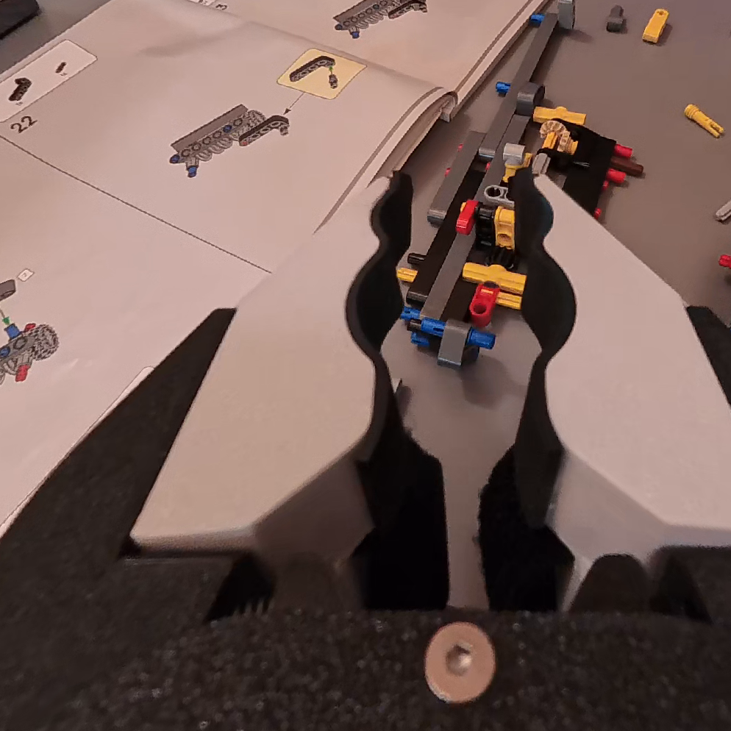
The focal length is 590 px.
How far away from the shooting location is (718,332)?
83mm

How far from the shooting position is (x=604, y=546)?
0.070 m

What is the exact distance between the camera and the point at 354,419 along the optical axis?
8.0 cm

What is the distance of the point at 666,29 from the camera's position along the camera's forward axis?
0.905 ft

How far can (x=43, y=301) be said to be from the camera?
0.240m

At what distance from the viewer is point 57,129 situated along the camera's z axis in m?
0.277

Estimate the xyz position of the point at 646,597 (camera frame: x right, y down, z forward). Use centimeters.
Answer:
(2.8, 2.2, 6.0)

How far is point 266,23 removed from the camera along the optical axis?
307 millimetres

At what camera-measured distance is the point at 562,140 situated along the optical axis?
23.6cm

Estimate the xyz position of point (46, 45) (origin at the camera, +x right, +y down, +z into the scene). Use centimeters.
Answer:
(-15.3, -15.8, 29.6)

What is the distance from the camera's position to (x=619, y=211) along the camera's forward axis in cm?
22.8

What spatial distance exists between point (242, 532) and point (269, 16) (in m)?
0.319

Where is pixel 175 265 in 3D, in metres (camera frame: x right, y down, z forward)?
(-0.070, -0.041, 0.238)
